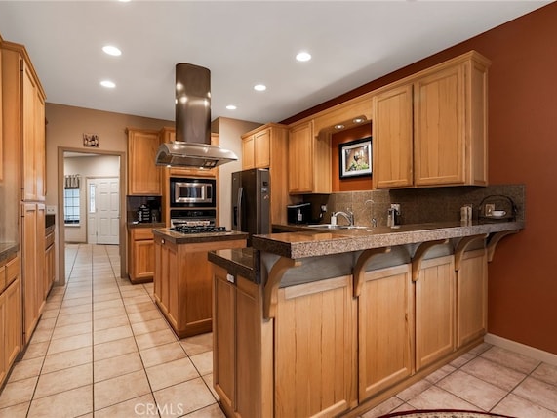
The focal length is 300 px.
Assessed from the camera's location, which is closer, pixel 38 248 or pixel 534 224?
pixel 534 224

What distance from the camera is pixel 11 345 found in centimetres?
220

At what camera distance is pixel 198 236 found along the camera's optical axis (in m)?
2.97

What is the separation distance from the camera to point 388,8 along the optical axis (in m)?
2.43

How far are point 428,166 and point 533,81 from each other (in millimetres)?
1023

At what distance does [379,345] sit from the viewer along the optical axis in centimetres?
187

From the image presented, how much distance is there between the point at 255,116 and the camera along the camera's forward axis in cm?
549

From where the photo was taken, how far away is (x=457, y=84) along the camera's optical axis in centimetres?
263

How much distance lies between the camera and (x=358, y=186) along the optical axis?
4228 millimetres

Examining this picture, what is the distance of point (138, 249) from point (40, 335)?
2037mm

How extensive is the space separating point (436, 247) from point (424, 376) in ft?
3.13

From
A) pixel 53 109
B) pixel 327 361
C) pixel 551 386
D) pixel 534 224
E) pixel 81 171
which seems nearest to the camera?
pixel 327 361

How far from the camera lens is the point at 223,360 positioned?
71.4 inches

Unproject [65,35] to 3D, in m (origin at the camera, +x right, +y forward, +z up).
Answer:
(-2.01, 2.84, 1.64)

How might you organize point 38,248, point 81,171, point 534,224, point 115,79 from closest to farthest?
point 534,224 < point 38,248 < point 115,79 < point 81,171

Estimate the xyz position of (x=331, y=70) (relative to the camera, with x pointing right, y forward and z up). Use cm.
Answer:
(64, 360, 167)

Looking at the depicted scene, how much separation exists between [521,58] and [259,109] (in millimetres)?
3519

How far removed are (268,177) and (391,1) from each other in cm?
276

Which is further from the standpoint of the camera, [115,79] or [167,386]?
[115,79]

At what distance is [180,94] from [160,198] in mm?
2713

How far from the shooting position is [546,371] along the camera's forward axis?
2.29m

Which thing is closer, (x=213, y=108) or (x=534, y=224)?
(x=534, y=224)

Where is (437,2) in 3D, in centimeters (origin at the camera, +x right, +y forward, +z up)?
(127, 237, 165)
